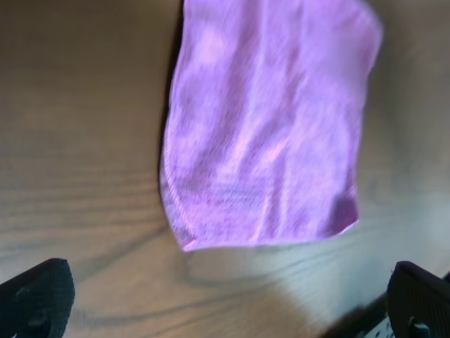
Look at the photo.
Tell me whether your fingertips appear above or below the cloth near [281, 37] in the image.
below
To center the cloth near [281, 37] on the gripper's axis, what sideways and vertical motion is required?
right by 5.4 cm; up by 2.9 cm
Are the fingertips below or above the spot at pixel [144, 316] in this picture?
above
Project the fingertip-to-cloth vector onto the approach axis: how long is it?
28.2 cm
